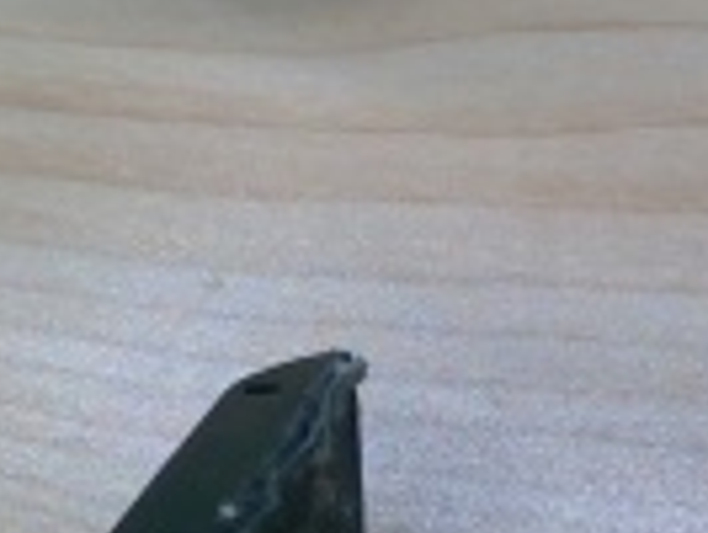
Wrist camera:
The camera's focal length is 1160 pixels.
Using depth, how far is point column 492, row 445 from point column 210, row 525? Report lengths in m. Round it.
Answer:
0.05m
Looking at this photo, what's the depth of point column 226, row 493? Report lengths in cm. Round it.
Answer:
7cm
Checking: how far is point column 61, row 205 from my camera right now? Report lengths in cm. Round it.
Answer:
14cm
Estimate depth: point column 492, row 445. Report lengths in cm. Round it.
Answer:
11cm
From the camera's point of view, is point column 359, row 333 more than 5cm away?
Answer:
yes
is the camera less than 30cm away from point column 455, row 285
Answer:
yes
